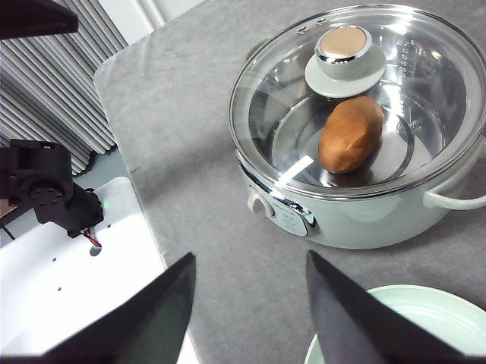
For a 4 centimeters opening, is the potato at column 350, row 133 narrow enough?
No.

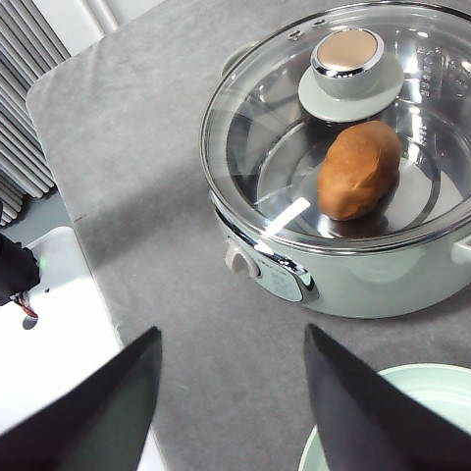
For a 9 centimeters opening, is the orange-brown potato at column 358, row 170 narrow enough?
Yes.

